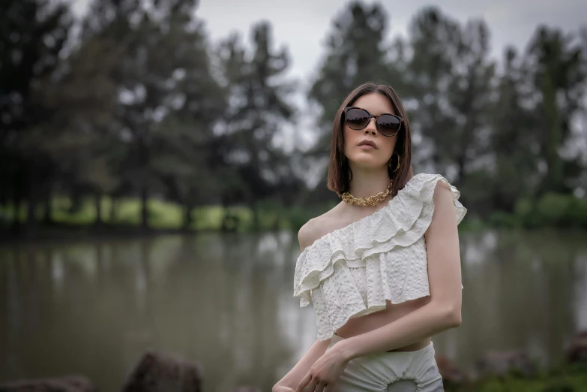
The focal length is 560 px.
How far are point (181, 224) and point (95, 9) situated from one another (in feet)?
31.7

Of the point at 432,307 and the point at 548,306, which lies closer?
the point at 432,307

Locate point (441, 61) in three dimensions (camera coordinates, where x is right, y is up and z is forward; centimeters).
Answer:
(533, 486, 2011)

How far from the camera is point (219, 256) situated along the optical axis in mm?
16219

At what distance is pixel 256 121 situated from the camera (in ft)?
82.1

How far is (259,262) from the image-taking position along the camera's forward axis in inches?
594

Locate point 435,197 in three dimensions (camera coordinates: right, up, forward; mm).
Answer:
(327, -4, 1278)

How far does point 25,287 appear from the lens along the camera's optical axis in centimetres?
1083

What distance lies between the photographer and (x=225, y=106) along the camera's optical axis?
79.5 ft

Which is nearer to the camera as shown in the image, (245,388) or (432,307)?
(432,307)

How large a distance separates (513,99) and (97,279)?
45.8ft

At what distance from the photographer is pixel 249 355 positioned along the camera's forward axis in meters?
7.16

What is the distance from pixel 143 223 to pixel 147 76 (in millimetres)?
6005

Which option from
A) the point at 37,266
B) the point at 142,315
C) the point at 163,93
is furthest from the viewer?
the point at 163,93

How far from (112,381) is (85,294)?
4781 mm

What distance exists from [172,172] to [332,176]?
21986 mm

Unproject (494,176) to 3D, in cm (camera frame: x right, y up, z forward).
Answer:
(622, 59, 1725)

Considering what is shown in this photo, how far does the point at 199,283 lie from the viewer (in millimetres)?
12016

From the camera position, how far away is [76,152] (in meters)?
18.5

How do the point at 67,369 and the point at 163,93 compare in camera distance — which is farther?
the point at 163,93

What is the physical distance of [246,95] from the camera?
25078mm

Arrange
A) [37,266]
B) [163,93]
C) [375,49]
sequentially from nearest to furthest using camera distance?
[37,266] → [375,49] → [163,93]

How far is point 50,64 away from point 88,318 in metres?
12.2
